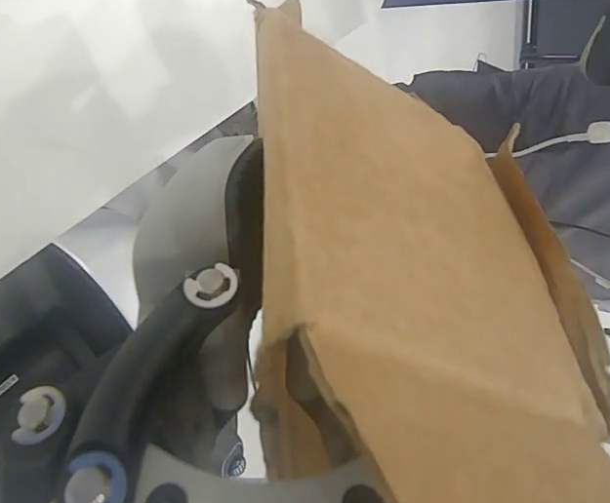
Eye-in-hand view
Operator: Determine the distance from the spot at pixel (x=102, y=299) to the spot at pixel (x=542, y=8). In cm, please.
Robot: 408.9 cm
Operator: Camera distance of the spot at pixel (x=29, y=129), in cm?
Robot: 20.1 cm
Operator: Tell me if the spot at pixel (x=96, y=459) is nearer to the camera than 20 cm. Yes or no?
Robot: Yes
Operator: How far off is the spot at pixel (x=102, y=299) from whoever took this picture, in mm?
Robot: 619 mm
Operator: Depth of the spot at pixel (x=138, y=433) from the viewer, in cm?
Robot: 7.0 cm
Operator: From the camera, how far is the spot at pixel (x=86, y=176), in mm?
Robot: 232 mm
